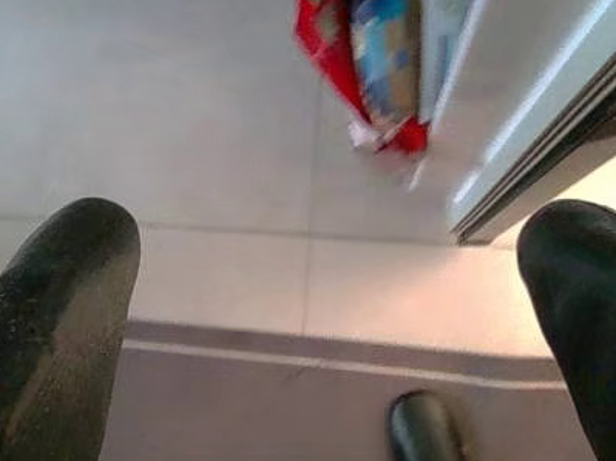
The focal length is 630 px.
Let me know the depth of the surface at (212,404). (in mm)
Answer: Roughly 680 mm from the viewpoint.
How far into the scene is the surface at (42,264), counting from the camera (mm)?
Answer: Looks like 75 mm.
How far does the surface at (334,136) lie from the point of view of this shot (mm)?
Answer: Estimated at 696 mm.
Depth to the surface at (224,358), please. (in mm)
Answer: The surface at (224,358) sits about 688 mm away.
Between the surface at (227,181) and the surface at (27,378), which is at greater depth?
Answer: I think the surface at (227,181).
